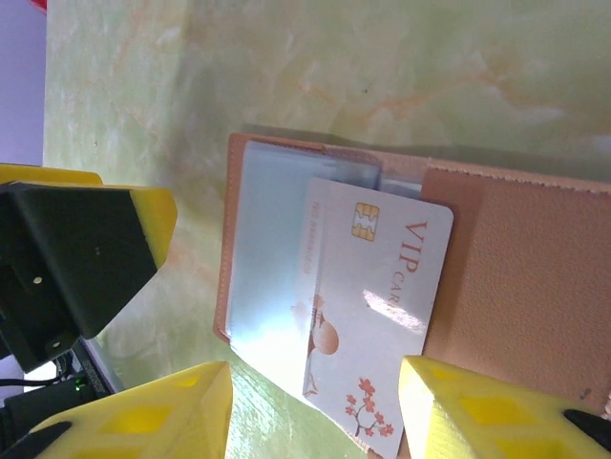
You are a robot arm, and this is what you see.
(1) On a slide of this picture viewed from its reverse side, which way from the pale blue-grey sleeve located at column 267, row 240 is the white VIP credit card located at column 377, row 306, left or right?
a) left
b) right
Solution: a
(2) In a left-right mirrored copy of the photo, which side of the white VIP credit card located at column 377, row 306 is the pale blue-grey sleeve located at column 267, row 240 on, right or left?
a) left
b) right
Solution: b
